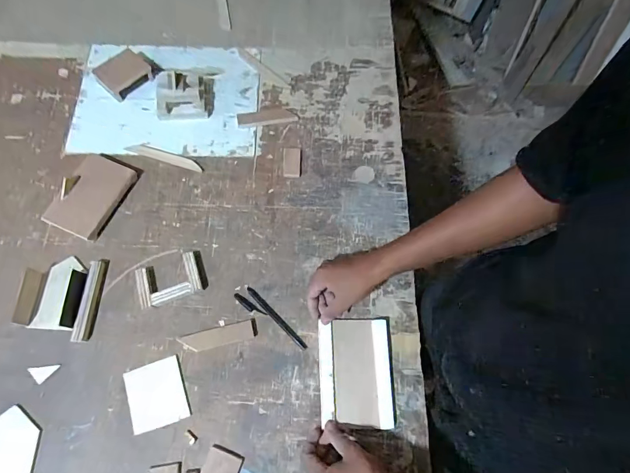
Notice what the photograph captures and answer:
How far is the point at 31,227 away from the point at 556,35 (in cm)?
210.5

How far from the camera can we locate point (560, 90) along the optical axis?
1772 mm

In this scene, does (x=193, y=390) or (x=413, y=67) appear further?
(x=413, y=67)

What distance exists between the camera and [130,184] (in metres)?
0.626

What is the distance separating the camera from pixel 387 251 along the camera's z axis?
0.530 m

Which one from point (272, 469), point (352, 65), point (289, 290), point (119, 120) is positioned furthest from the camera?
point (352, 65)

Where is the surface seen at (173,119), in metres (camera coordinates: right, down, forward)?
(-0.275, -0.226, 0.696)

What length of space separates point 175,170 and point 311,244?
11.41 inches

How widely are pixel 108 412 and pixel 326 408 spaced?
1.079 ft

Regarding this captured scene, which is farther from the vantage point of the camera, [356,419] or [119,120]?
[119,120]

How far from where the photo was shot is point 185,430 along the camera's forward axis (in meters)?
0.510

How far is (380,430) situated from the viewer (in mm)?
535

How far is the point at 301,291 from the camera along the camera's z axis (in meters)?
0.606

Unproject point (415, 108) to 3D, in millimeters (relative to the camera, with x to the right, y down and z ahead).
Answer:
(453, -584, 1738)

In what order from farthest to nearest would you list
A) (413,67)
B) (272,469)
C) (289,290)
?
(413,67), (289,290), (272,469)

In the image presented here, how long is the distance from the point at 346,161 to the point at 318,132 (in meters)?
0.083

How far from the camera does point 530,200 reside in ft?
1.523

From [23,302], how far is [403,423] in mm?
617

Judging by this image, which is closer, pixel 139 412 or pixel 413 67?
pixel 139 412

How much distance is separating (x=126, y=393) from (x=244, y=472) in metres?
0.212

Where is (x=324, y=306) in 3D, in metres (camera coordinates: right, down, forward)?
(0.013, 0.113, 0.578)

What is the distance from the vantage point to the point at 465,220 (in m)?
0.494

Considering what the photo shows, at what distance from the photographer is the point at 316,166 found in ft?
2.276
